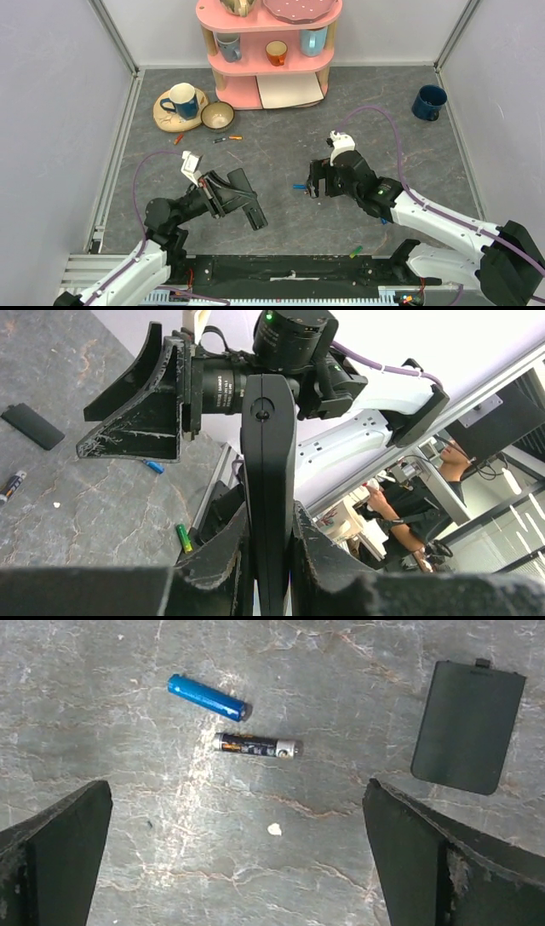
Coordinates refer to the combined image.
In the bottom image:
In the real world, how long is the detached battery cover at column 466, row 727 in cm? 5.9 cm.
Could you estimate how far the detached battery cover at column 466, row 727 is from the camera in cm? 20.8 cm.
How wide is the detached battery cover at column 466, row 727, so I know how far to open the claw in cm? 3.8 cm.
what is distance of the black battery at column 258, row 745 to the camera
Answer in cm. 22.8 cm.
